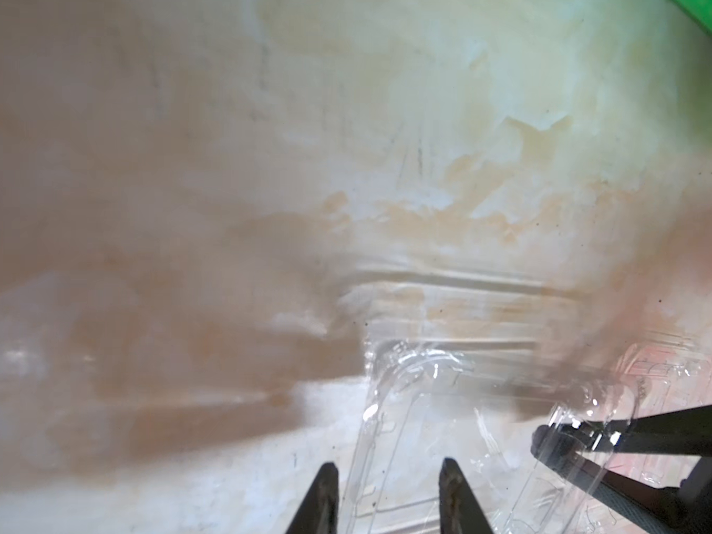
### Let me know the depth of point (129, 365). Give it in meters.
The depth is 0.085 m.

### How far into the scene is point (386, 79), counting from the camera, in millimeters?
Maybe 86 mm.

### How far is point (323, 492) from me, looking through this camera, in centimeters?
Estimated at 8.0 cm.

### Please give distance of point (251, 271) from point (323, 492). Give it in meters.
That's roughly 0.051 m.

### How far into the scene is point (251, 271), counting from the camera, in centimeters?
About 8.8 cm from the camera.

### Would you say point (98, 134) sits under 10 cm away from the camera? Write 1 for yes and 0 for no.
1

